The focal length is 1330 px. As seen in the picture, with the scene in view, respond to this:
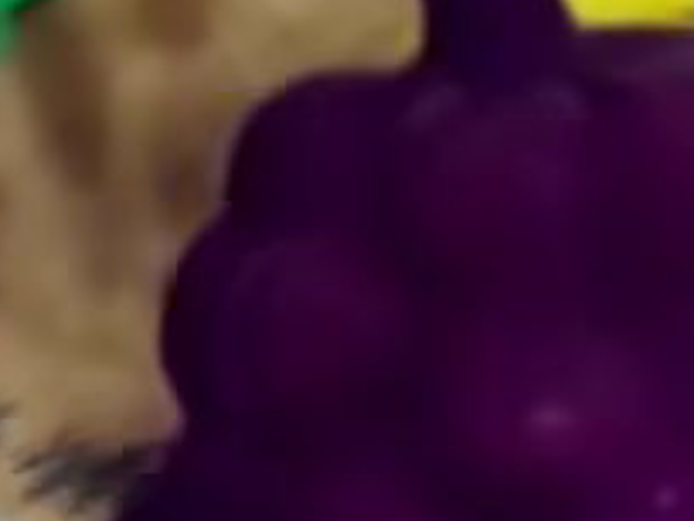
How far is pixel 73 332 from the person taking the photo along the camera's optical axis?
0.34 m

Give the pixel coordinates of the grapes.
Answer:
[539,369]

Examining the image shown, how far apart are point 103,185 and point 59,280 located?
28 millimetres

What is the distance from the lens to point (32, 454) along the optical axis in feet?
1.11

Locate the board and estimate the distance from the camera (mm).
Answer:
[147, 110], 353 mm

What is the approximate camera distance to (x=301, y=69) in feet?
1.16

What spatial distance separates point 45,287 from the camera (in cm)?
34.6

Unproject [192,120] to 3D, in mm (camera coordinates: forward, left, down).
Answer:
(353, 42, -37)

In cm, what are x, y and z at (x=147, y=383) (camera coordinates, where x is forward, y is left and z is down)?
(34.1, 5.2, 3.2)

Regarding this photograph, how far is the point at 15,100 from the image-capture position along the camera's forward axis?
0.35 m

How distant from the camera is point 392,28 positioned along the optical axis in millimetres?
355

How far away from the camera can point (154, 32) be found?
35.5cm

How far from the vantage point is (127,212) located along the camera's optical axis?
0.35 m
